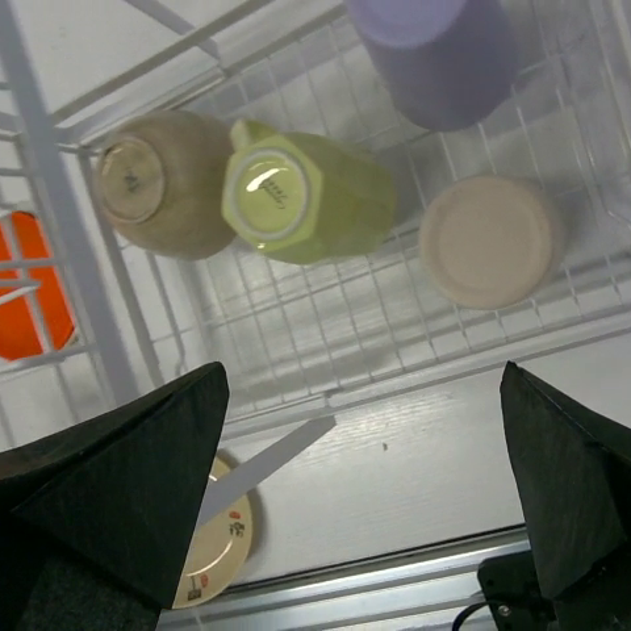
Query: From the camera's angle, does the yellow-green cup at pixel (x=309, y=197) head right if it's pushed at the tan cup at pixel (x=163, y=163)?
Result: No
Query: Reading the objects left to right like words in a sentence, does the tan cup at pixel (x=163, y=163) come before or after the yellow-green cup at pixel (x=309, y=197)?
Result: Before
